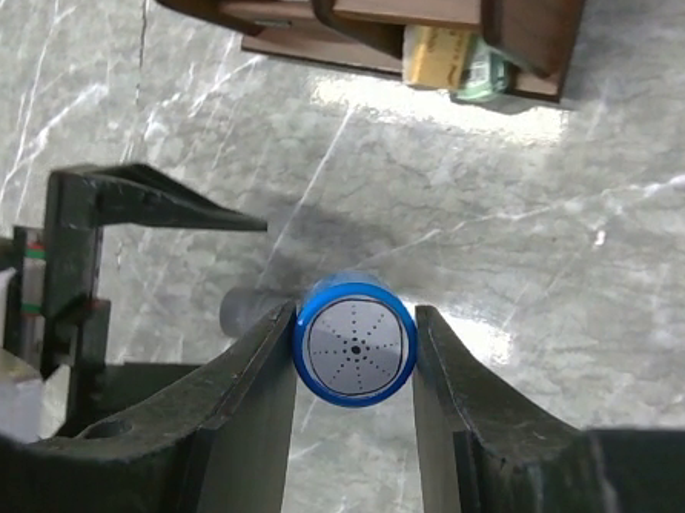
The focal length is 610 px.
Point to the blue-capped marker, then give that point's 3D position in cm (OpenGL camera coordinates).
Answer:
(355, 341), at (0.3, -1.7, -12.0)

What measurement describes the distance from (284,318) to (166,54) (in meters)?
0.35

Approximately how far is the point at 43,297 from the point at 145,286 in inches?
7.92

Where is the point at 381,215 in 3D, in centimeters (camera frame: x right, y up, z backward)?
(2.2, 2.3, -34.2)

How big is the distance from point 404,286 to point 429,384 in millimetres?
238

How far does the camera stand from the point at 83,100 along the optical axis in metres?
0.48

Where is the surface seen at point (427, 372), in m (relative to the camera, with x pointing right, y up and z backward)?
(0.015, -0.021, -0.107)

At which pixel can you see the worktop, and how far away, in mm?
[673, 214], 260 mm

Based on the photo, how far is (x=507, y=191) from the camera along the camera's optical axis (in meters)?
0.30

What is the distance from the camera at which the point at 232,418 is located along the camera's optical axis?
0.08m

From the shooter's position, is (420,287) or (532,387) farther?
(420,287)

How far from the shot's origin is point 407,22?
0.768 ft

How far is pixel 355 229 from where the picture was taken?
35.2cm

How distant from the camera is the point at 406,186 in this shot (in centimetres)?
33.2

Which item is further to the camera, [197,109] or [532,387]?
[197,109]

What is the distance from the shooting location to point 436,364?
0.10 m

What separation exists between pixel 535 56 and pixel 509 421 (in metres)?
0.20

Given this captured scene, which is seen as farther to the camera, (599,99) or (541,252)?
(541,252)

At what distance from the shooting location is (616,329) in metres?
0.28
